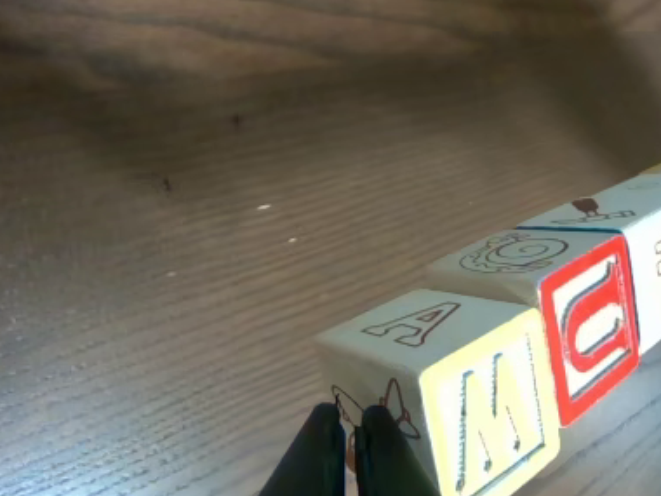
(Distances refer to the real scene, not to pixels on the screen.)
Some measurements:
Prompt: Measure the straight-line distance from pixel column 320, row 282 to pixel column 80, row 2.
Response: That's roughly 0.137 metres.

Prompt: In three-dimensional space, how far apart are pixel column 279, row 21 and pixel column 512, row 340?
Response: Approximately 0.189 metres.

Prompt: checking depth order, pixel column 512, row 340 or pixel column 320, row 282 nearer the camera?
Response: That would be pixel column 512, row 340.

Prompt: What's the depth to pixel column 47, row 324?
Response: I'd say 0.185 metres.

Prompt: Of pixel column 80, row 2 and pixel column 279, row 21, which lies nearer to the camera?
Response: Pixel column 80, row 2, I think.

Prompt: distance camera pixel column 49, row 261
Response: 0.186 metres.

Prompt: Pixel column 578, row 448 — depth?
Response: 0.334 metres, roughly.

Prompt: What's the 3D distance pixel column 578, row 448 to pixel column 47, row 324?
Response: My estimate is 0.298 metres.

